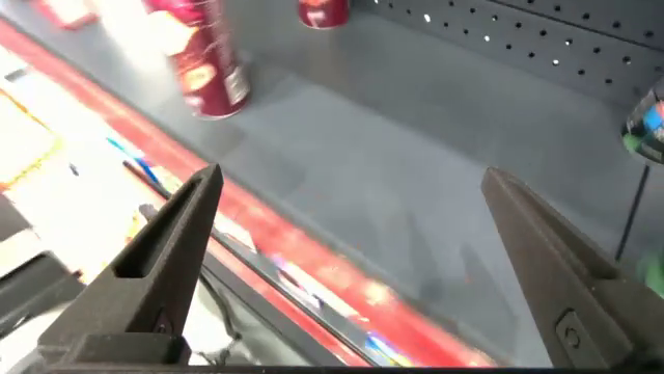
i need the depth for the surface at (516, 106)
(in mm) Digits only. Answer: 356
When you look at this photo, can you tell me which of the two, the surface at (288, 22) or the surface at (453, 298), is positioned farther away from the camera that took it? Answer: surface at (288, 22)
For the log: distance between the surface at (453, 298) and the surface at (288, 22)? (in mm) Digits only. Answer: 407
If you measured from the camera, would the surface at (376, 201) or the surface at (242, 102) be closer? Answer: surface at (376, 201)
